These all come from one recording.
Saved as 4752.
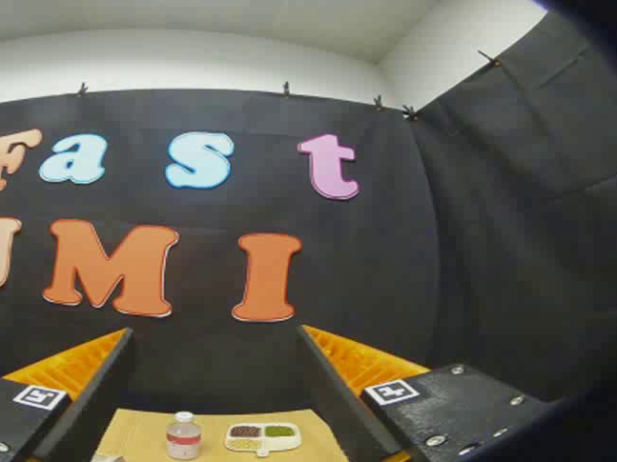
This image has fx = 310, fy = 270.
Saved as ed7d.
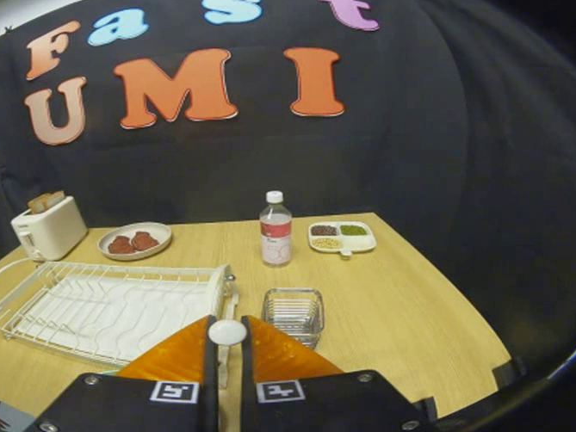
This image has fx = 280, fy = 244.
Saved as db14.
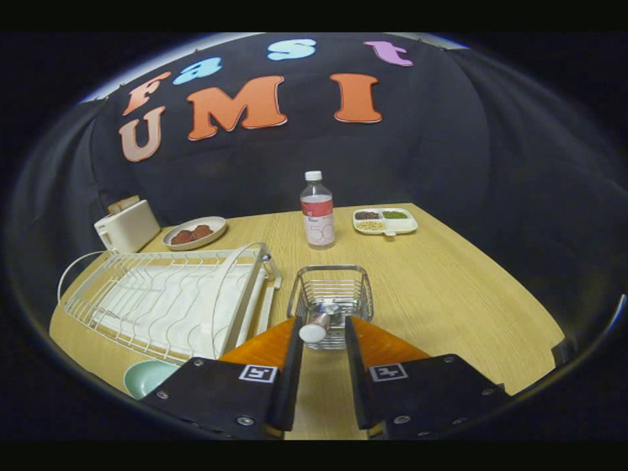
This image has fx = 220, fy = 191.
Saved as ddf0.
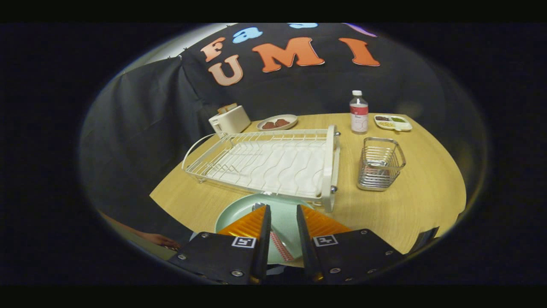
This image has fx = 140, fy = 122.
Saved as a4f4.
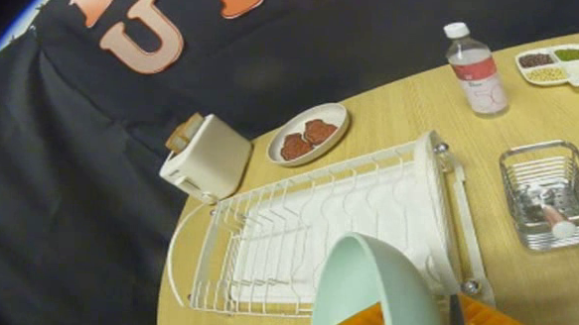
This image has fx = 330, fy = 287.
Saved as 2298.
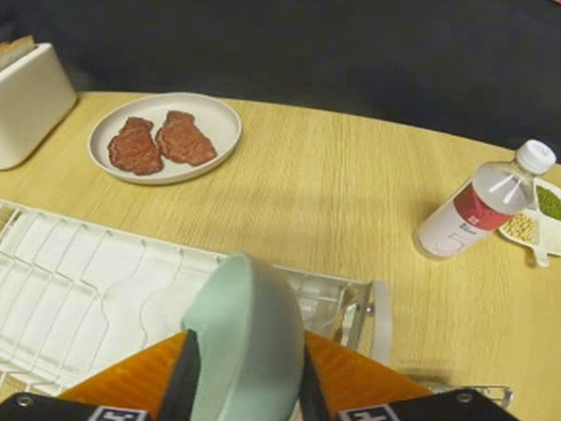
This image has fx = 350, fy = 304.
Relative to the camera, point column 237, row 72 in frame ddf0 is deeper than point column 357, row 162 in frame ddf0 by 0.42 metres.
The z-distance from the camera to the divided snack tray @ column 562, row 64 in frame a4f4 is 0.38 metres.
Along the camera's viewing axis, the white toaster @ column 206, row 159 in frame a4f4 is 0.71 metres out.
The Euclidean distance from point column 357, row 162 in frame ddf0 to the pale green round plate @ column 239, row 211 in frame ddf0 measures 0.32 metres.
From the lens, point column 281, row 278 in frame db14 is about 0.37 metres away.
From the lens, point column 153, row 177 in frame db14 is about 0.70 metres away.
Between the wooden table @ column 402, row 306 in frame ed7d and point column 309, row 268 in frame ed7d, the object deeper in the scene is point column 309, row 268 in frame ed7d.
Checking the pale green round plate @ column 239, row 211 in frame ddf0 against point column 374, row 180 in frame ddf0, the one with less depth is point column 374, row 180 in frame ddf0.
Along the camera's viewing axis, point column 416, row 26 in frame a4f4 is 0.62 metres out.
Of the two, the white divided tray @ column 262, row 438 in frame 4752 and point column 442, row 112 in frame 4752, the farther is point column 442, row 112 in frame 4752.
